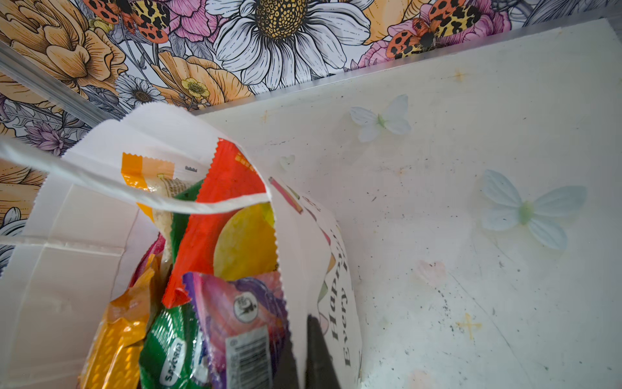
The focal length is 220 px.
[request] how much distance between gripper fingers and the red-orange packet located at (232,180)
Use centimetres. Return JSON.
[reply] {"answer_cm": 8.2}
